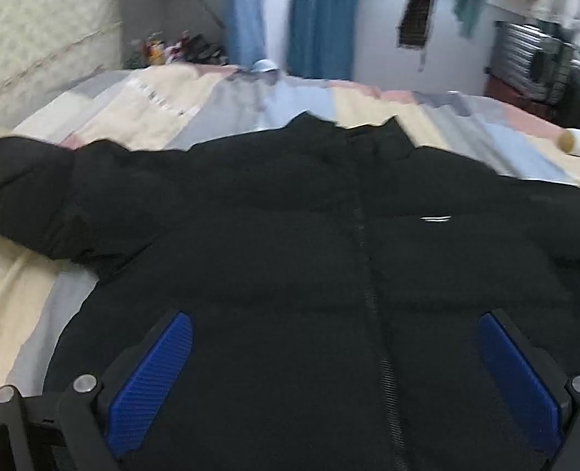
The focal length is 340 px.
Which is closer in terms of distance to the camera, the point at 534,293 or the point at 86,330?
the point at 86,330

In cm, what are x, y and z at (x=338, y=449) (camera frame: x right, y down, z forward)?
(2.8, 14.6, 19.5)

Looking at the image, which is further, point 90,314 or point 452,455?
point 90,314

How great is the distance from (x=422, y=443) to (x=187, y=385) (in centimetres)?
17.7

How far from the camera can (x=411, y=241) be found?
369 millimetres

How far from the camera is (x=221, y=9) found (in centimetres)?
111.5

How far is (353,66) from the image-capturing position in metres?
1.956

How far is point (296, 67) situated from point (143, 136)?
5.303 feet

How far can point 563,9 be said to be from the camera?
78.9 centimetres

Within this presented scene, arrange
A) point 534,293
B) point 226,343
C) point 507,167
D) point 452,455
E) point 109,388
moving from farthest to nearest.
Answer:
point 507,167 → point 534,293 → point 226,343 → point 452,455 → point 109,388

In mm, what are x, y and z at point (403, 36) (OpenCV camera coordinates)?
(454, -828, 1169)

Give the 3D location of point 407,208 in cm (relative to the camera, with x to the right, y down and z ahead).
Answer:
(15.0, -3.4, 41.4)

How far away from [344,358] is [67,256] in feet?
1.008

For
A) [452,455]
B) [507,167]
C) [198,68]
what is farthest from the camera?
[198,68]

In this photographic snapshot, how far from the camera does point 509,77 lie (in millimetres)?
1555

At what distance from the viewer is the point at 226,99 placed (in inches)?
27.47

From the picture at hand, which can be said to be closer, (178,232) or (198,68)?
(178,232)

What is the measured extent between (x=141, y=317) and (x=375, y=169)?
352 mm

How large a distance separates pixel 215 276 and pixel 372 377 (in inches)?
6.57

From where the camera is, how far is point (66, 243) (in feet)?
1.039

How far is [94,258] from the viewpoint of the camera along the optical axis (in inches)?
12.91

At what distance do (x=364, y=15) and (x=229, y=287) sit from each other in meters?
2.074

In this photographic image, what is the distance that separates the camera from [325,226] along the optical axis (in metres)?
0.385
